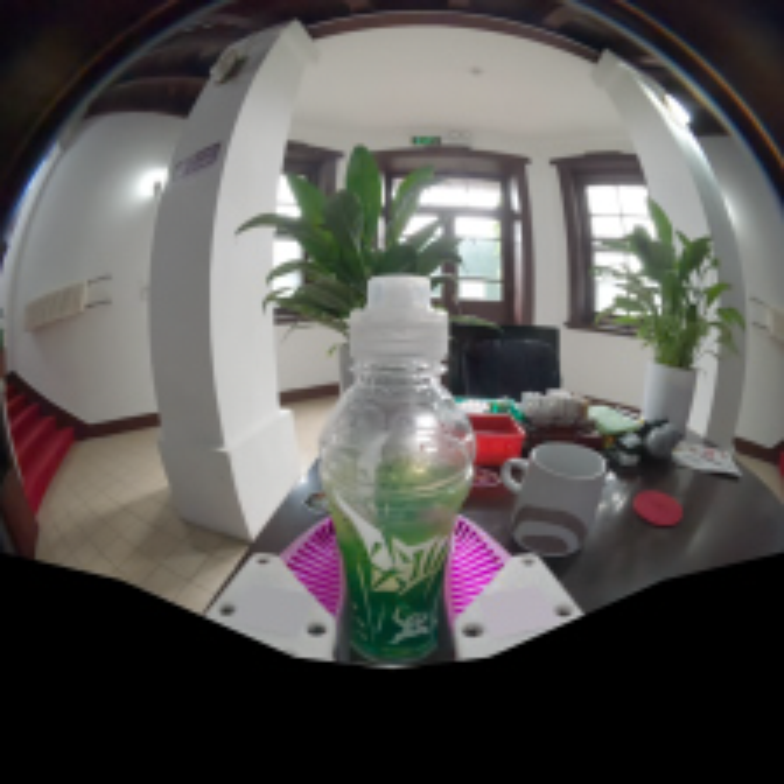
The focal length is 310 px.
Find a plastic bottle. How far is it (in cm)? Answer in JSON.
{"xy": [397, 446], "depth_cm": 8.0}
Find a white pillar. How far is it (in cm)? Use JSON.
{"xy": [229, 456], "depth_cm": 101.9}
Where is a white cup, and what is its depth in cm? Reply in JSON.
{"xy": [558, 495], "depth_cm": 22.5}
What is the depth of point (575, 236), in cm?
293.5
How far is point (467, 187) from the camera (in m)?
3.472
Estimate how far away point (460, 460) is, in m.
0.085
